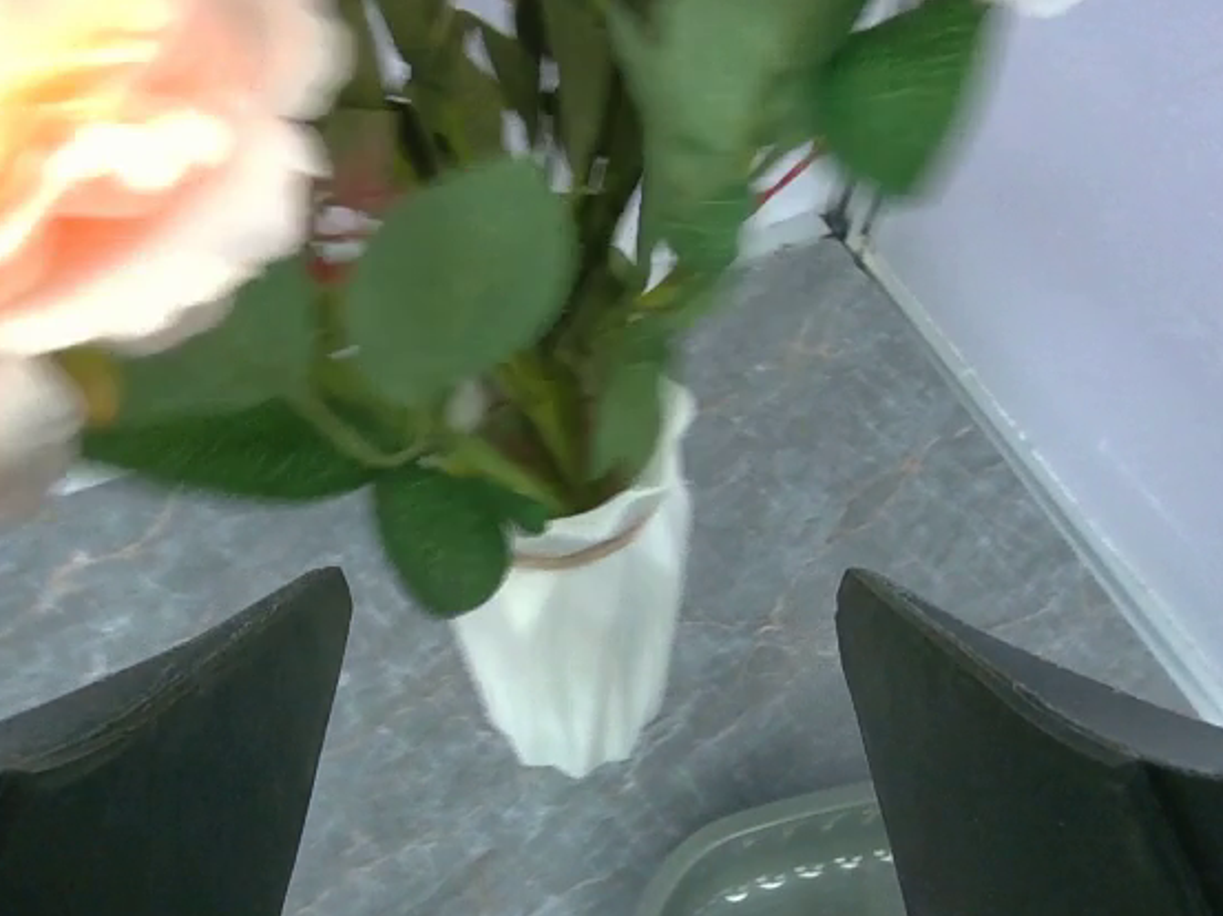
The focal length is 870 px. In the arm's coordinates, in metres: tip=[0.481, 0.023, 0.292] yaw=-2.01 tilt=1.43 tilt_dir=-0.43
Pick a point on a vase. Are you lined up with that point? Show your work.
Vase: at (569, 647)
Spot straight below the gripper: (609, 853)
Gap right in the picture ≈ -0.008 m
Gap up in the picture ≈ 0.027 m
Picture right, in the arm's axes = (cos(yaw), sin(yaw)) = (cos(-2.01), sin(-2.01)) = (-0.425, -0.905)
Picture up, in the arm's axes = (-sin(yaw), cos(yaw)) = (0.905, -0.425)
Move = gap right × picture right + gap up × picture up = -0.008 × (-0.425, -0.905) + 0.027 × (0.905, -0.425) = (0.028, -0.004) m
New position = tip + move = (0.481, 0.023) + (0.028, -0.004) = (0.509, 0.019) m
Length of the move = √(0.028² + (-0.004)²) = 0.028 m
Lined up (within 0.02 m)? 0.028 ≥ 0.02, so no
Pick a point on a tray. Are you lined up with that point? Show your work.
Tray: at (775, 906)
Spot straight below the gripper: (609, 853)
Gap right in the picture ≈ 0.071 m
Gap up in the picture ≈ -0.022 m
Picture right, in the arm's axes = (cos(yaw), sin(yaw)) = (cos(-2.01), sin(-2.01)) = (-0.425, -0.905)
Picture up, in the arm's axes = (-sin(yaw), cos(yaw)) = (0.905, -0.425)
Move = gap right × picture right + gap up × picture up = 0.071 × (-0.425, -0.905) + (-0.022) × (0.905, -0.425) = (-0.050, -0.055) m
New position = tip + move = (0.481, 0.023) + (-0.050, -0.055) = (0.431, -0.032) m
Length of the move = √((-0.050)² + (-0.055)²) = 0.074 m
Lined up (within 0.02 m)? 0.074 ≥ 0.02, so no
